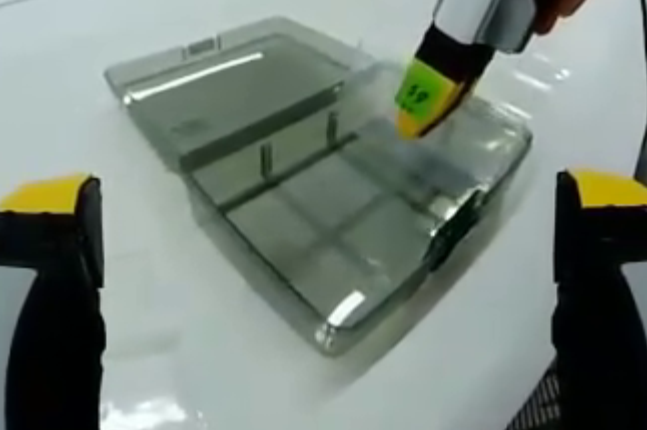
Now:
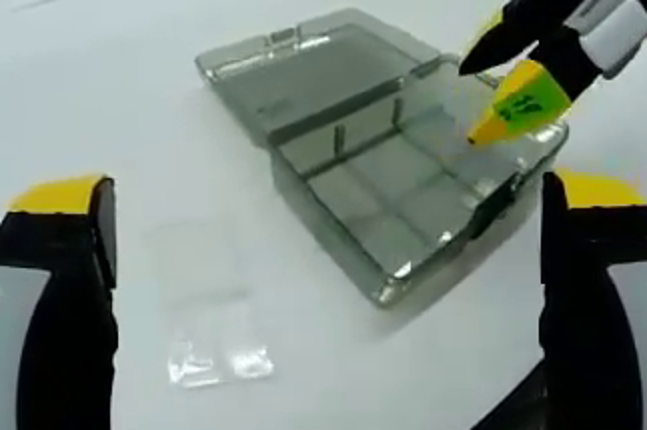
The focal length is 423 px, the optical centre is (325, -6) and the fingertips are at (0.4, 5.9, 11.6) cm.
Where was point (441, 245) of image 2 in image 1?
[402, 279]
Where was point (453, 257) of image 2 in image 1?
[411, 293]
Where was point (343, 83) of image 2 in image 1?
[270, 97]
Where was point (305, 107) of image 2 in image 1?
[226, 124]
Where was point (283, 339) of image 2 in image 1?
[217, 396]
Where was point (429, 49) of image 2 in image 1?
[362, 55]
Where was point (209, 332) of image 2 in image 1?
[130, 389]
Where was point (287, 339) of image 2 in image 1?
[221, 396]
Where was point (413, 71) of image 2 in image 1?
[346, 80]
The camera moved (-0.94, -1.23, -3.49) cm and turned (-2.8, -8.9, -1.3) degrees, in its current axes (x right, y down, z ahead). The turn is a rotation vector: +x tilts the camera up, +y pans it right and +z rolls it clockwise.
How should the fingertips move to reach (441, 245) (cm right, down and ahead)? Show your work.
In image 1: (402, 279)
Lens distortion: too large to triangulate
Depth by eye ≈ 16.2 cm
Right of the camera ≈ 5.3 cm
Down from the camera ≈ 11.4 cm
Offset = (right, down, depth) − fingertips = (5.3, 11.4, 16.2) − (0.4, 5.9, 11.6) = (4.9, 5.5, 4.6) cm
Between the fingers? no
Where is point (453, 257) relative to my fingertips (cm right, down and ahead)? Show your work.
In image 1: (411, 293)
Lens distortion: too large to triangulate
Depth by eye ≈ 18.4 cm
Right of the camera ≈ 6.8 cm
Down from the camera ≈ 13.8 cm
Offset = (right, down, depth) − fingertips = (6.8, 13.8, 18.4) − (0.4, 5.9, 11.6) = (6.4, 7.9, 6.8) cm
Between the fingers? no
